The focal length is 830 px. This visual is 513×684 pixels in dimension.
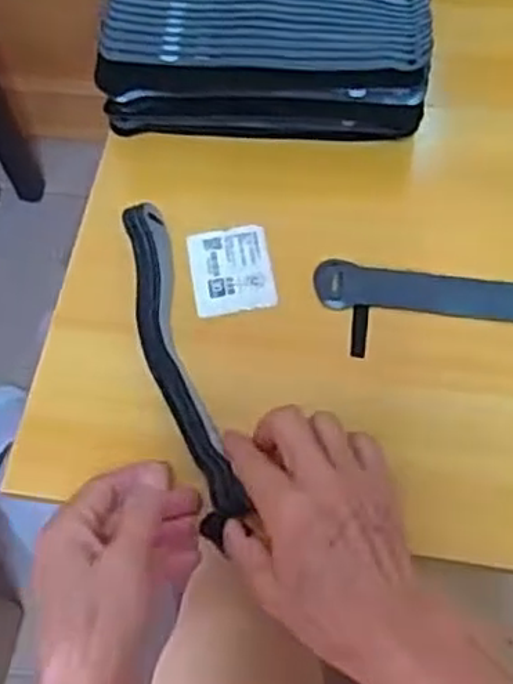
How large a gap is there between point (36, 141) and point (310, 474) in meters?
0.886

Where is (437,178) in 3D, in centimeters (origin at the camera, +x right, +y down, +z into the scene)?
(15.7, -14.2, 71.3)

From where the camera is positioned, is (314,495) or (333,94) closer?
(314,495)

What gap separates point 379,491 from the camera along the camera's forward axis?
410 mm

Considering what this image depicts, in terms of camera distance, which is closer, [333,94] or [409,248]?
[333,94]

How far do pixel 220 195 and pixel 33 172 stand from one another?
474 millimetres

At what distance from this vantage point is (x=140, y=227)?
50.0 cm

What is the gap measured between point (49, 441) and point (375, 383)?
248mm

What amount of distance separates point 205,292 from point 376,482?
16.5cm

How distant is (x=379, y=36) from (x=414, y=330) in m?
0.216

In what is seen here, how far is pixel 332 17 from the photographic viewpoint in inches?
20.04

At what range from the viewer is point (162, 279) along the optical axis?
497 millimetres

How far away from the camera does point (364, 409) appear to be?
2.008ft

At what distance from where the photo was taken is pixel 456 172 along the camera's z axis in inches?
27.71

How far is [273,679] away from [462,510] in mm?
196

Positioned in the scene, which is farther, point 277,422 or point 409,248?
point 409,248

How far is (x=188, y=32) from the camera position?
50.5 centimetres

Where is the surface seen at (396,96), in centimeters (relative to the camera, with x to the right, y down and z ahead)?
(8.6, -15.1, 49.9)

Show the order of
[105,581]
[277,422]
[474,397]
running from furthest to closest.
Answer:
[474,397] → [277,422] → [105,581]

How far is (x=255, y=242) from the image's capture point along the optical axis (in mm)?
519

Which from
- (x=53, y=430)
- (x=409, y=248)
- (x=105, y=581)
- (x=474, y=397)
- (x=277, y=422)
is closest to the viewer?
(x=105, y=581)

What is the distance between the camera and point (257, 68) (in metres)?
0.501

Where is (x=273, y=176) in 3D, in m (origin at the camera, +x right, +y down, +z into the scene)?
(0.015, -0.150, 0.741)
